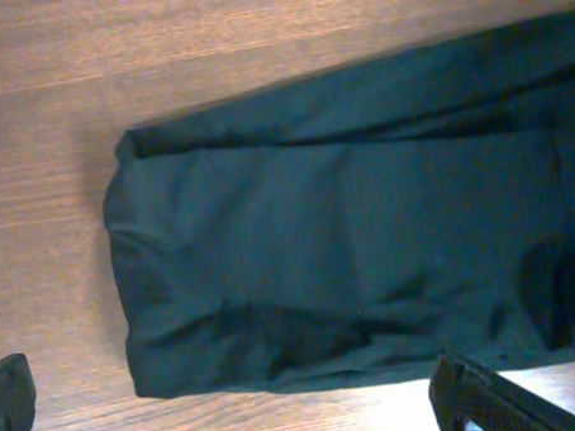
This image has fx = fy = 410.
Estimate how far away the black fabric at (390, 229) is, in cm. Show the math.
Real size ≈ 22.5 cm
Edges: (363, 64), (415, 377)
Size in pixels = sqrt((415 - 363)^2 + (377 - 64)^2) = 317 px
Depth = focal length * real size / size in pixels = 410 * 22.5 / 317 = 29.1 cm
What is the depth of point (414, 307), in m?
0.275
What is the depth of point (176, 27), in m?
0.312
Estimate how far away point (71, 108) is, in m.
0.308
